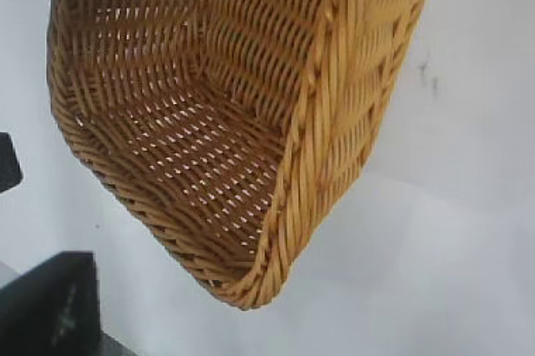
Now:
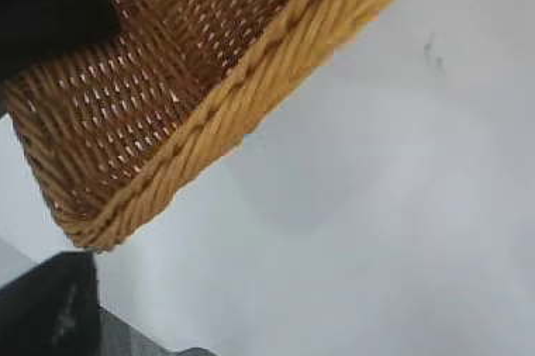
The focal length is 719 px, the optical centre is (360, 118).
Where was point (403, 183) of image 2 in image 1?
[399, 203]
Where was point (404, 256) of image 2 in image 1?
[400, 277]
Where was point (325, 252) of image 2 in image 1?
[321, 272]
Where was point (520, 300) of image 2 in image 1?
[516, 322]
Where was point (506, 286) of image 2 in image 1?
[501, 307]
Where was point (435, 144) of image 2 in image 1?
[432, 164]
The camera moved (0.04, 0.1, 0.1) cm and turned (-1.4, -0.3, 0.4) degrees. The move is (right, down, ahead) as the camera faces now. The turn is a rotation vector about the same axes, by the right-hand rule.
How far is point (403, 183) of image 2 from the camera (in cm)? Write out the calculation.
In image 1: (399, 203)
Lens distortion: small
Without the rotation = (399, 203) rotated by (1.4, 0.3, -0.4) degrees = (403, 185)
Parallax in y = 185 - 183 = 2 px, too small to triangulate
Depth: about 34.0 cm
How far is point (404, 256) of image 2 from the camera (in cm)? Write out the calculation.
In image 1: (400, 277)
Lens distortion: small
Without the rotation = (400, 277) rotated by (1.4, 0.3, -0.4) degrees = (405, 258)
Parallax in y = 258 - 256 = 2 px, too small to triangulate
Depth: about 34.8 cm
